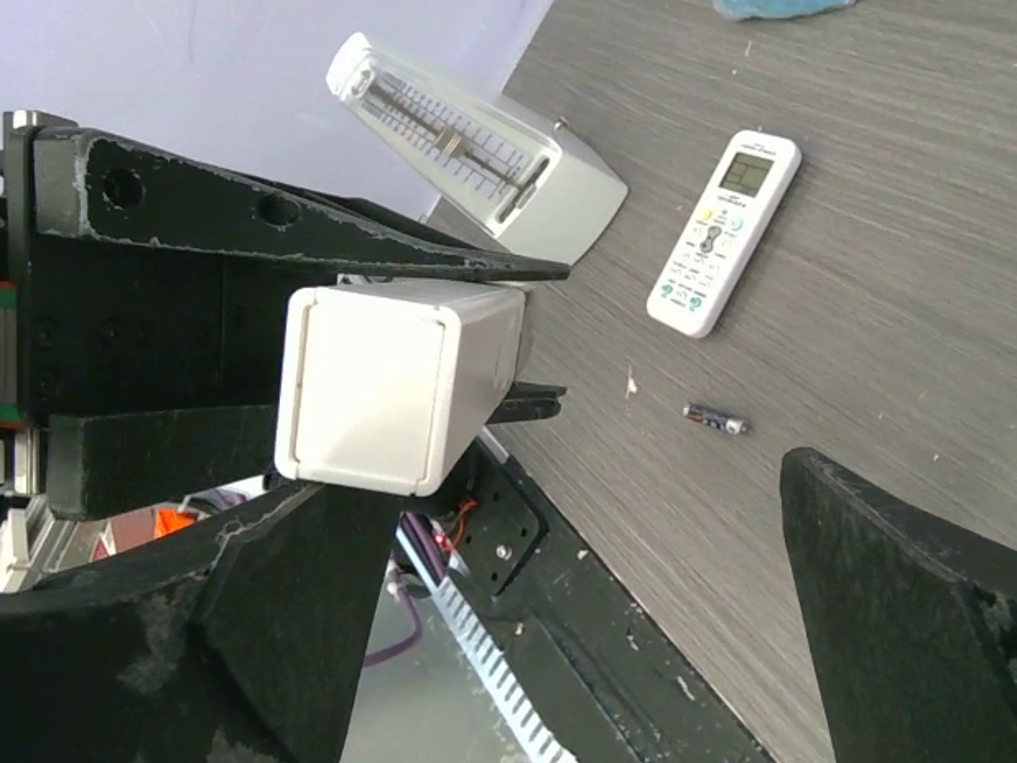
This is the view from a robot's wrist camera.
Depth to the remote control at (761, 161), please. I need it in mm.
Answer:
The remote control at (761, 161) sits about 432 mm away.
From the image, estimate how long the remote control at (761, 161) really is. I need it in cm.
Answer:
Probably 13.0 cm.
